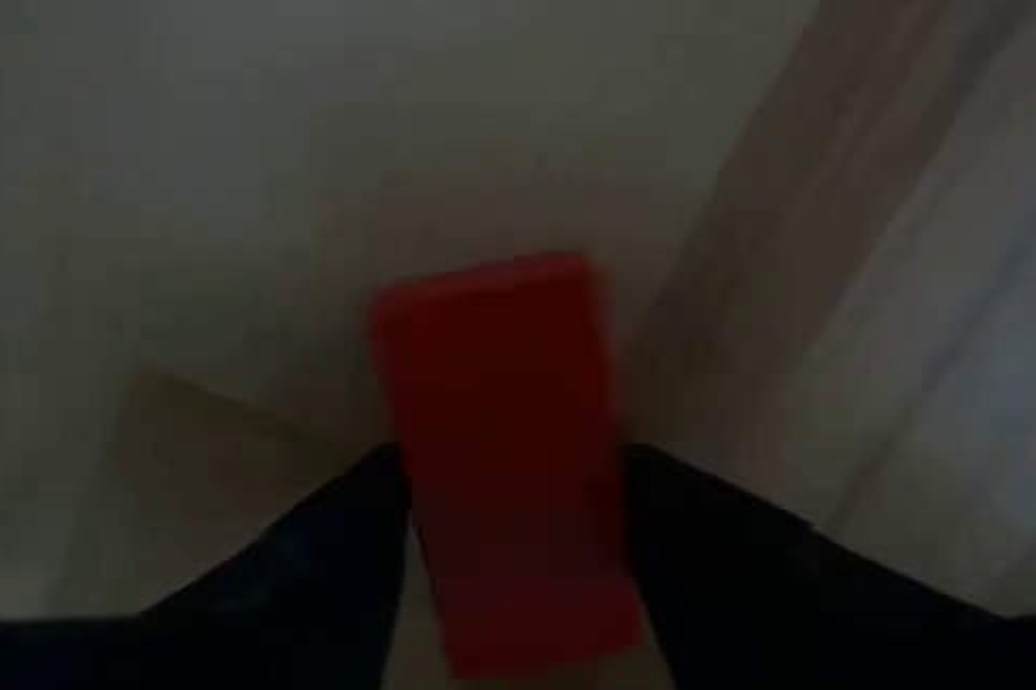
(1) Give me the width of the red block, please. Give it in centimetres. Round it. Leave out the unit.
Solution: 3
(2) The red block is how far from the camera? Give it in centimetres. Round it. Leave out the unit.
Solution: 9
